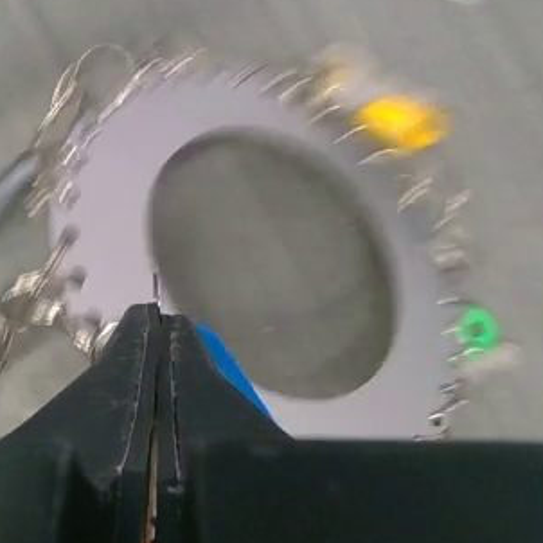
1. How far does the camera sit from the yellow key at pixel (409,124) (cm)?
25.4 centimetres from the camera.
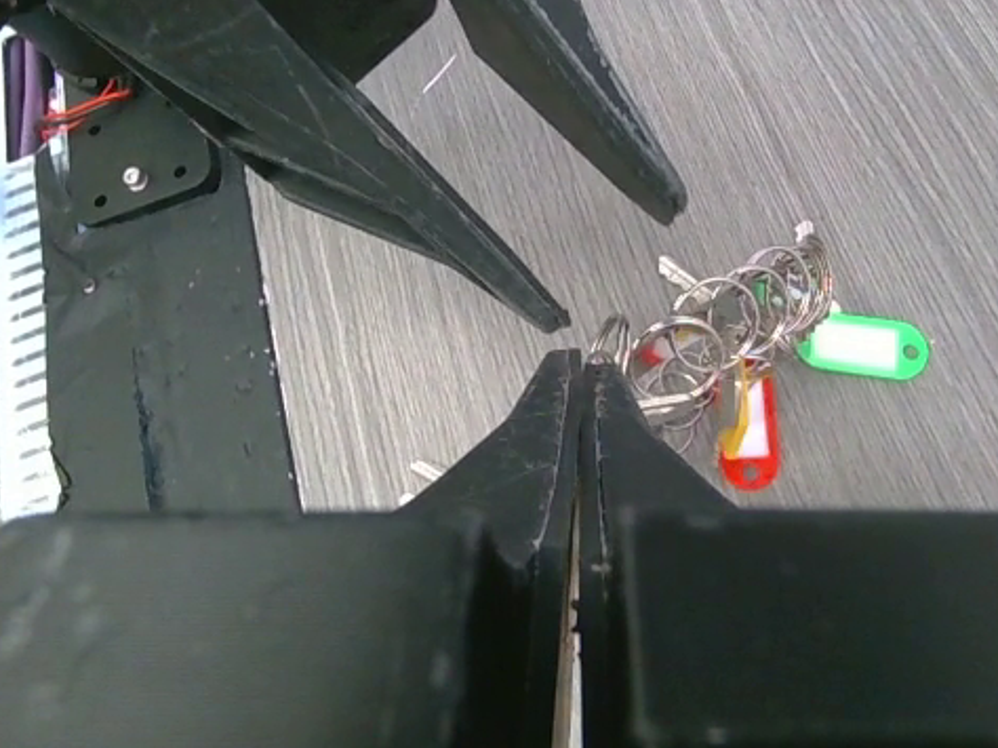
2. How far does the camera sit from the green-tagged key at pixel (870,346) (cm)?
29.9 centimetres from the camera.
